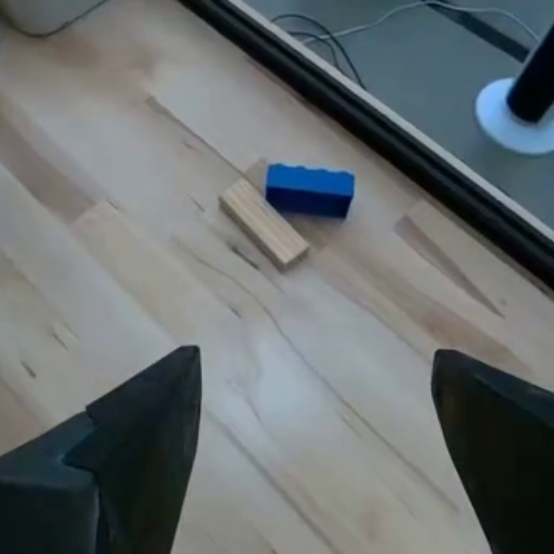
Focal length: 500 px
What's the minimum gripper opening that fits around the blue block? Report lengths in mm.

33 mm

What is the distance between the camera and the blue block? Report lengths in mm.

364 mm

Can you estimate how long the blue block is? Report lengths in mm.

63 mm

